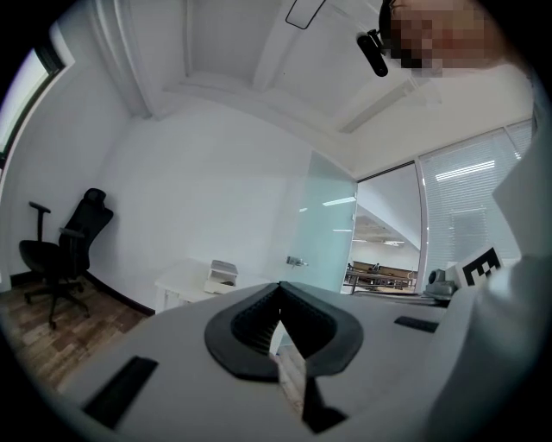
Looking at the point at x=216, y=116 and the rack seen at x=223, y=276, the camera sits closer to the rack seen at x=223, y=276.
